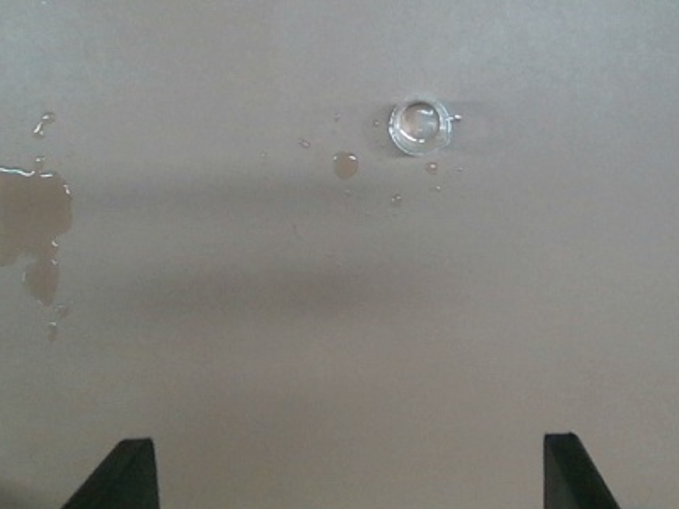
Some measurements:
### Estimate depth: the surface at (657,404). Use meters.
Maybe 0.633 meters.

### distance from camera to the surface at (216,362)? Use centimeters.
It's about 67.7 centimeters away.

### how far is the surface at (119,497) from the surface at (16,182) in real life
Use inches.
Around 23.3 inches.

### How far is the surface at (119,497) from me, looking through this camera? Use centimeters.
It's 14.1 centimeters away.

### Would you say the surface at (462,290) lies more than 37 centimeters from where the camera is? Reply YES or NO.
YES.

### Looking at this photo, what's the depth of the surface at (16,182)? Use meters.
The depth is 0.655 meters.

